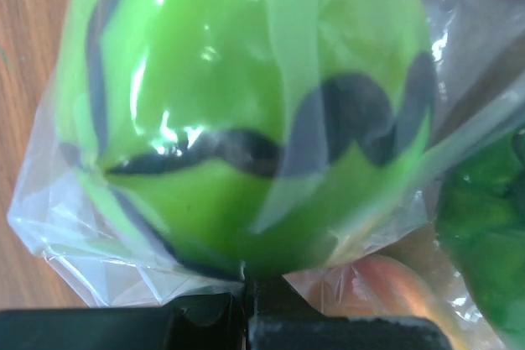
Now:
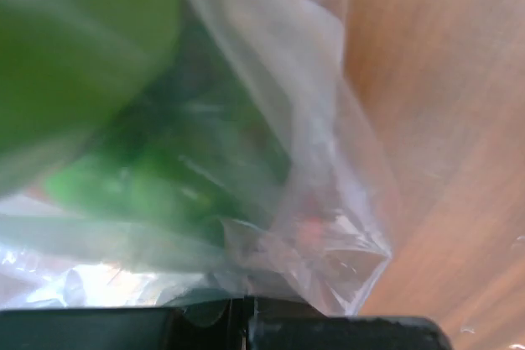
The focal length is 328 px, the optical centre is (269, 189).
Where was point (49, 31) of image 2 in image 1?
out of view
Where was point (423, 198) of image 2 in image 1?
hidden
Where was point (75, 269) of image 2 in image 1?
out of view
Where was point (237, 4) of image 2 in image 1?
out of view
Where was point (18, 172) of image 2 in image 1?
out of view
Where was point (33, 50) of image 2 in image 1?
out of view
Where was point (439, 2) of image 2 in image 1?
out of view
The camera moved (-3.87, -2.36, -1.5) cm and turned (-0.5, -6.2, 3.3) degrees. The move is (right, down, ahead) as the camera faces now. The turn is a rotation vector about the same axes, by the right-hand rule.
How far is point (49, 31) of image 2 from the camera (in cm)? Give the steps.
Same point in image 1: out of view, so can't triangulate
Depth ~ 13.4 cm
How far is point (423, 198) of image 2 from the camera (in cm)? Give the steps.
Same point in image 1: hidden, so can't triangulate
Depth ~ 14.2 cm
